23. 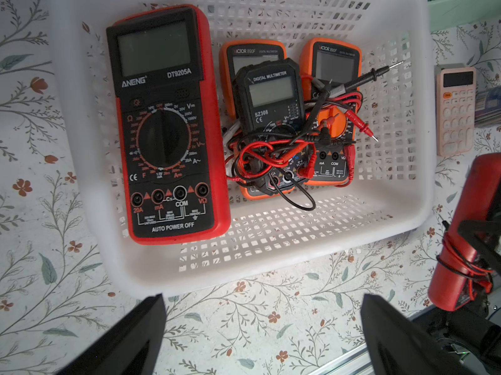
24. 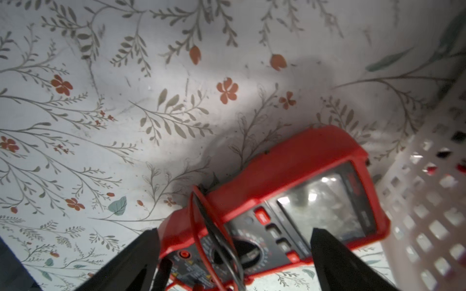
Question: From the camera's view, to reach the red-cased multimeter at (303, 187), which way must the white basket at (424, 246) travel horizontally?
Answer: left

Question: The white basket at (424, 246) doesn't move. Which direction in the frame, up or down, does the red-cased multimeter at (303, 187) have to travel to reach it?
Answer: down

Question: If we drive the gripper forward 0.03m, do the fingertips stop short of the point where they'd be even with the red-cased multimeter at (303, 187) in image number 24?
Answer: No.

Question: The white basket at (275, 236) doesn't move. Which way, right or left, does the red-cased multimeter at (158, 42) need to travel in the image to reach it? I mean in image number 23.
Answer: right

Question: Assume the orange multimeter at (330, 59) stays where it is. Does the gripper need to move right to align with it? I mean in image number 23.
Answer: Yes.

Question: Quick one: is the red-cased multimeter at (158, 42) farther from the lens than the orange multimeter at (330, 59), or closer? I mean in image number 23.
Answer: closer

